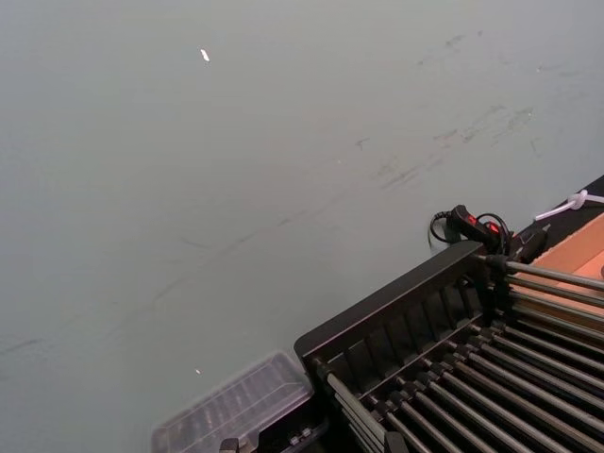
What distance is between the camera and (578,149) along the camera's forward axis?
57.9 centimetres

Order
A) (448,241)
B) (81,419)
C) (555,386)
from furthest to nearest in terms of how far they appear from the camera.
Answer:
1. (448,241)
2. (81,419)
3. (555,386)

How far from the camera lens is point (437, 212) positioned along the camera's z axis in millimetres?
500

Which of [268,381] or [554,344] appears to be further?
[268,381]

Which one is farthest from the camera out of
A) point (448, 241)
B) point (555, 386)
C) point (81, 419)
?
point (448, 241)

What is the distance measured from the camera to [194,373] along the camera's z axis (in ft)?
1.419

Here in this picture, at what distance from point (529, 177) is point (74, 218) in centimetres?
59.5

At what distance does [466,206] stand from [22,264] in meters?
0.525

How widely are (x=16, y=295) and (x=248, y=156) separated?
0.262 metres

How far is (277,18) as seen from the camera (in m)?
0.351

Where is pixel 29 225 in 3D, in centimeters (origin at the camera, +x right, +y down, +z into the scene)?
(-25.5, -0.1, 34.3)

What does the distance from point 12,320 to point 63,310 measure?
4.5 centimetres

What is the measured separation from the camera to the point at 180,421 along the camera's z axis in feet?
1.384

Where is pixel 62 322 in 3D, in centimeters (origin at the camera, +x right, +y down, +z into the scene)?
(-24.5, 9.7, 37.5)

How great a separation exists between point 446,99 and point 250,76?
0.825 ft

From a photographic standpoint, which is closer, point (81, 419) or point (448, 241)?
point (81, 419)

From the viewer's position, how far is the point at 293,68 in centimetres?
37.3

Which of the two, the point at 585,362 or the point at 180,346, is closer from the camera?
the point at 585,362

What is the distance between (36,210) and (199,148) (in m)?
0.159

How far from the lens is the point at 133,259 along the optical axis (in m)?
0.378

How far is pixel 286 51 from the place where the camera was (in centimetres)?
36.5

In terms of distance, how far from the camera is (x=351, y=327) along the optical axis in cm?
38.3

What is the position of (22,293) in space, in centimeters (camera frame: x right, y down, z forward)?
(-27.3, 6.5, 35.8)
